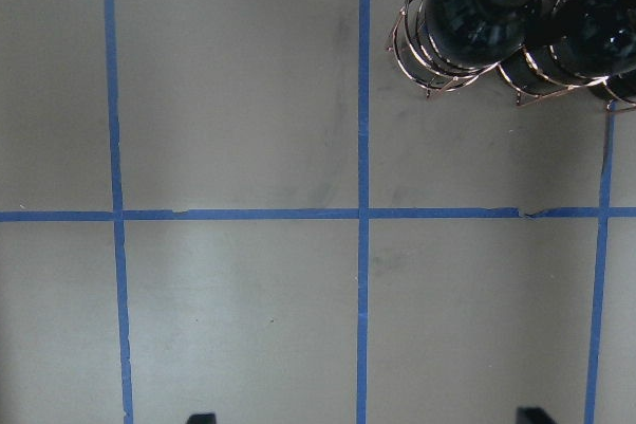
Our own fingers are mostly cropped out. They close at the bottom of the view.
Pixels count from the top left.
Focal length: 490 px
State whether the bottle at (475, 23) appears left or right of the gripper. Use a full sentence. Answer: Relative to my fingers, the bottle at (475, 23) is on my right.
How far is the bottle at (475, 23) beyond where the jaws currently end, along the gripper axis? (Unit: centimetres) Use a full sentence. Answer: The remaining forward travel before the fingers are even with the bottle at (475, 23) is 15.2 centimetres.
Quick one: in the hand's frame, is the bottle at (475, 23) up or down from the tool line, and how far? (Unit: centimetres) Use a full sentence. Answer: For the arm to point straight at the bottle at (475, 23), its up/down shift in the tool frame is 17.7 centimetres up.
